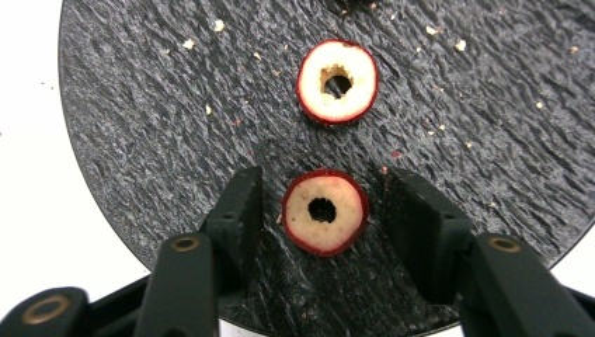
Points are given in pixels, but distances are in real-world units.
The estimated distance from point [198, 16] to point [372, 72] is 0.075 meters.
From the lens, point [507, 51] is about 0.107 meters away.
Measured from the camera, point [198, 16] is 0.123 meters away.
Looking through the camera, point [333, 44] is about 0.101 meters away.
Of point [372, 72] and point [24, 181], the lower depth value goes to point [372, 72].
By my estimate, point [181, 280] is 0.055 meters from the camera.
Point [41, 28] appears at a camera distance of 0.143 meters.
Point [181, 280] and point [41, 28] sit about 0.158 meters from each other.
